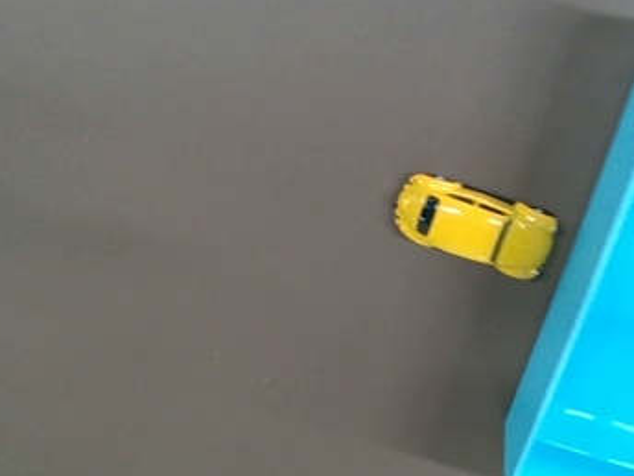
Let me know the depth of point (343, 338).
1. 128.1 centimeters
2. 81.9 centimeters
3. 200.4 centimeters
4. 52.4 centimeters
4.
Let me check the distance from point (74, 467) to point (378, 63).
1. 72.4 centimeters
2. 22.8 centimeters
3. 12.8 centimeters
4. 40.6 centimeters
4.
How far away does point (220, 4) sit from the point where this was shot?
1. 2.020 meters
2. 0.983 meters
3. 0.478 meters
3.
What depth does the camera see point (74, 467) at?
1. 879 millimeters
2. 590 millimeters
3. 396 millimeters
2.
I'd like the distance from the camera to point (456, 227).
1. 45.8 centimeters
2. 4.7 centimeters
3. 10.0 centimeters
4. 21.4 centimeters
1.
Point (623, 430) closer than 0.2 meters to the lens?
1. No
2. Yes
1.
